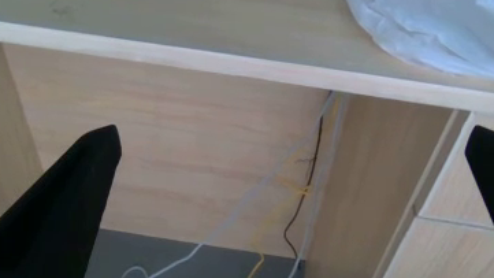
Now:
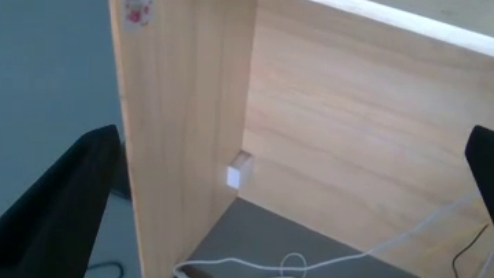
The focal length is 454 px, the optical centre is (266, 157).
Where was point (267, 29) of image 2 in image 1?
hidden
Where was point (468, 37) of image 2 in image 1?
[53, 37]
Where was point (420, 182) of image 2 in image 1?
[232, 166]
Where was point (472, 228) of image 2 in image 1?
[292, 196]
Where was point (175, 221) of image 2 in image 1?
out of view
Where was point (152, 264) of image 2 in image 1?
out of view
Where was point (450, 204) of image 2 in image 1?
[268, 181]
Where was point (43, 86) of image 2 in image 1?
out of view
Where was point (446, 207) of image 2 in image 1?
[266, 184]
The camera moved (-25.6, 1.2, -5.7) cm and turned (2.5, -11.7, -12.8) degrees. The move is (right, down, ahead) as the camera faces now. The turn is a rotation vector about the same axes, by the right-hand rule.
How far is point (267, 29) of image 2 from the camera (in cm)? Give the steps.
Same point in image 1: hidden, so can't triangulate
Depth ≈ 104.3 cm
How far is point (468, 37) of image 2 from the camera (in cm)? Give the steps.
Same point in image 1: (53, 37)
Lens distortion: small
Corrected for the turn = (53, 37) rotated by (-2.5, 11.7, 12.8) degrees = (185, 34)
Disparity in x = 185 − 468 = -283 px
Pixels from centre = 185 − 266 = -81 px
Depth = (focal length × move right − pixels from centre × move ahead) / disparity = (454 × (-25.6) − (-81) × (-5.7)) / (-283) = (-11622.4 − 461.7) / (-283) = -12084.1 / (-283) = 42.7 cm
